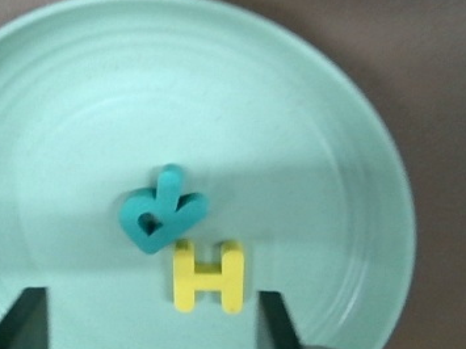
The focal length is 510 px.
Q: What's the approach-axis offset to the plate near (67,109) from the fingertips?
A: 4.3 cm
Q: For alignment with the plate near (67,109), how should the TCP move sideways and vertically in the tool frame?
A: left 3.6 cm, then up 6.9 cm
